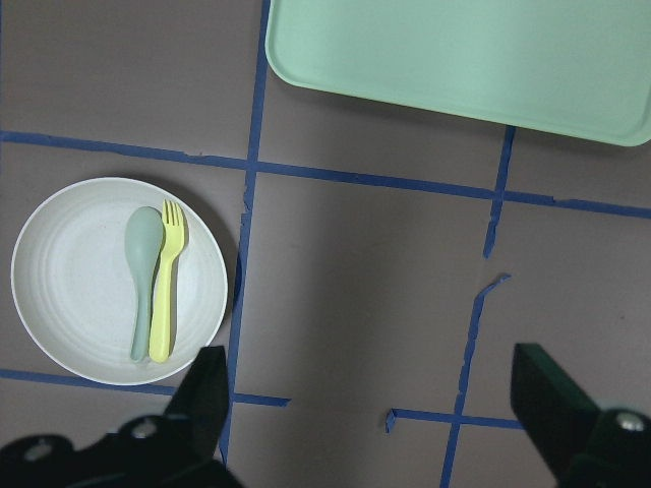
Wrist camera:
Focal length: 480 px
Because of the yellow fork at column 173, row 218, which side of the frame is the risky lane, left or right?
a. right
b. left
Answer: b
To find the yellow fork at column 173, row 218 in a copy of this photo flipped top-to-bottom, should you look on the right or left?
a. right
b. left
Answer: b
